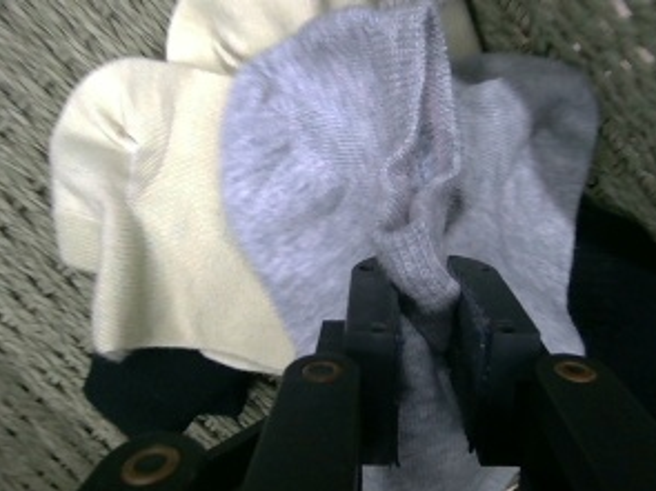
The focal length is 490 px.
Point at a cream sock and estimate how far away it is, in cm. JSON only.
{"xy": [179, 294], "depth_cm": 13.5}
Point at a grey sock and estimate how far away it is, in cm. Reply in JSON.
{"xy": [408, 165], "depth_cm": 9.5}
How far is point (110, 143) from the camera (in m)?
0.150
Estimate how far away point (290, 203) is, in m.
0.109
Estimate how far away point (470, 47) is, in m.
0.149
